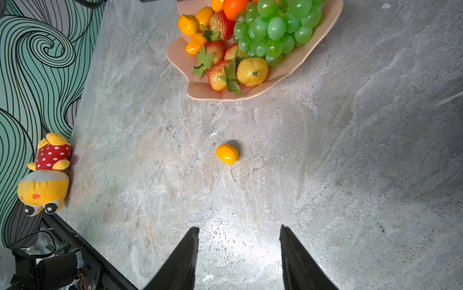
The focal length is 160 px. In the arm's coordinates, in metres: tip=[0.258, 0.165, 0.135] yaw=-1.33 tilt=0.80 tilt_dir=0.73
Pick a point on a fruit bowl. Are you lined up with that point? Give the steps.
Fruit bowl: at (200, 91)
Where the gripper would land, going straight down: (281, 208)
Error right in the image ≈ -0.093 m
Error up in the image ≈ 0.146 m
Image right, in the arm's axes = (cos(yaw), sin(yaw)) = (cos(-1.33), sin(-1.33)) = (0.238, -0.971)
Image up, in the arm's axes = (-sin(yaw), cos(yaw)) = (0.971, 0.238)
Move = error right × image right + error up × image up = -0.093 × (0.238, -0.971) + 0.146 × (0.971, 0.238) = (0.120, 0.125) m
Goal = tip + move = (0.258, 0.165) + (0.120, 0.125) = (0.378, 0.290) m
Length of the move = √(0.120² + 0.125²) = 0.173 m
Lined up (within 0.02 m)? 0.173 ≥ 0.02, so no
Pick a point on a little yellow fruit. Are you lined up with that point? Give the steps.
Little yellow fruit: at (225, 152)
Where the gripper would land, going straight down: (281, 208)
Error right in the image ≈ -0.072 m
Error up in the image ≈ 0.069 m
Image right, in the arm's axes = (cos(yaw), sin(yaw)) = (cos(-1.33), sin(-1.33)) = (0.238, -0.971)
Image up, in the arm's axes = (-sin(yaw), cos(yaw)) = (0.971, 0.238)
Move = error right × image right + error up × image up = -0.072 × (0.238, -0.971) + 0.069 × (0.971, 0.238) = (0.050, 0.086) m
Goal = tip + move = (0.258, 0.165) + (0.050, 0.086) = (0.308, 0.251) m
Length of the move = √(0.050² + 0.086²) = 0.099 m
Lined up (within 0.02 m)? 0.099 ≥ 0.02, so no
